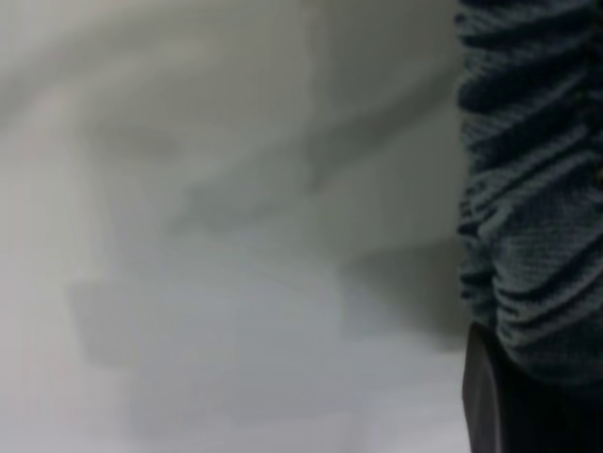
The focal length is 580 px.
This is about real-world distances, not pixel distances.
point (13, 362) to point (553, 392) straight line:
14.4 cm
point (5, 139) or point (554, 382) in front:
point (554, 382)
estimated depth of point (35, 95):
14.1 cm
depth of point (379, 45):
14.4 cm
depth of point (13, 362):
16.7 cm
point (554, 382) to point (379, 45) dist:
8.8 cm
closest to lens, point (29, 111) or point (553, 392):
point (553, 392)
